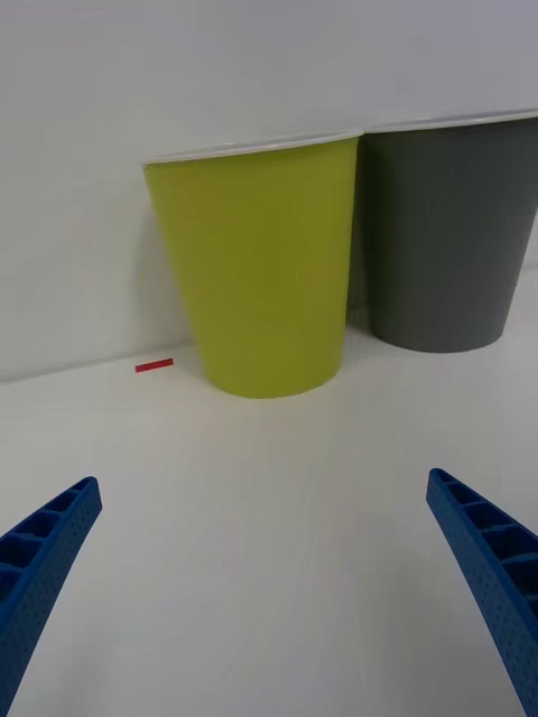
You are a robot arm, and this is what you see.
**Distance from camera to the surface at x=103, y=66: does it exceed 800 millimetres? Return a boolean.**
False

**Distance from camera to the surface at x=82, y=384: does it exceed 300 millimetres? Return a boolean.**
True

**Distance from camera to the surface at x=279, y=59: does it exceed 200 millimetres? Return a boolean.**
True

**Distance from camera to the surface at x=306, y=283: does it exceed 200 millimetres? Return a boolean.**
True

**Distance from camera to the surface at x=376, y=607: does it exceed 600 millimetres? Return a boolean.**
False

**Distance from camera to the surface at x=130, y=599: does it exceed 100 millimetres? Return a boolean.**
True

